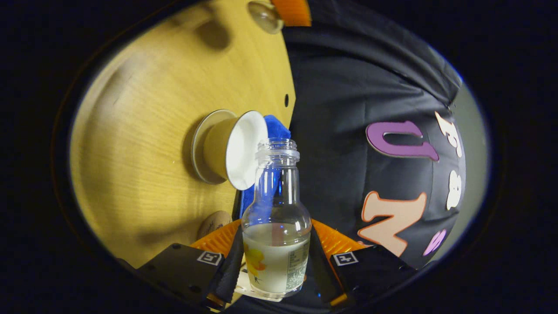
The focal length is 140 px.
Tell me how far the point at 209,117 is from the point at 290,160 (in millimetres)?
110

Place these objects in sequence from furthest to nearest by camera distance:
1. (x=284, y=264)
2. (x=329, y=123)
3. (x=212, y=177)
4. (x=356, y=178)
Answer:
(x=329, y=123), (x=356, y=178), (x=212, y=177), (x=284, y=264)

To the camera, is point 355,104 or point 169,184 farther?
point 355,104

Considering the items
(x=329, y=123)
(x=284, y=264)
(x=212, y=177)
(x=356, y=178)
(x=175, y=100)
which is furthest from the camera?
(x=329, y=123)

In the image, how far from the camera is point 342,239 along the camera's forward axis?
87 mm

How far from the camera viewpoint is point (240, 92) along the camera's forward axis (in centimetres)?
22.4

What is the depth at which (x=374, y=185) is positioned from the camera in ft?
1.410

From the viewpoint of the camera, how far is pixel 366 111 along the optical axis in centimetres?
47.3

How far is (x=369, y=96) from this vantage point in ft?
1.457

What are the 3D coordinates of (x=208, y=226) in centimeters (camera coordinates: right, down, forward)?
(-10.5, 11.1, 16.3)

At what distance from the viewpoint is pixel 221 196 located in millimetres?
209

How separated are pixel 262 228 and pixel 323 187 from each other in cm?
44.2

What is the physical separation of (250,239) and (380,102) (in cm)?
68.1

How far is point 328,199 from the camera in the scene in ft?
1.546

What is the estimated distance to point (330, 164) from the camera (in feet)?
1.694

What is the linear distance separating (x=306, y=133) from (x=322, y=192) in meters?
0.286

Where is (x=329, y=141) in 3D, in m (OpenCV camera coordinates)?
(0.206, -0.089, 0.545)

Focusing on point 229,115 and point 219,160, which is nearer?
point 219,160

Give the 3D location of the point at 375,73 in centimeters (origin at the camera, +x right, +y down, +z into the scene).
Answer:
(43.3, -44.1, 39.0)

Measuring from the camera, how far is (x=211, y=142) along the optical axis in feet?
0.429

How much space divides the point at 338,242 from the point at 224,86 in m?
0.265

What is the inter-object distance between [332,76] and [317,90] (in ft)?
0.372

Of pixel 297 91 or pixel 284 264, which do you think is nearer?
pixel 284 264
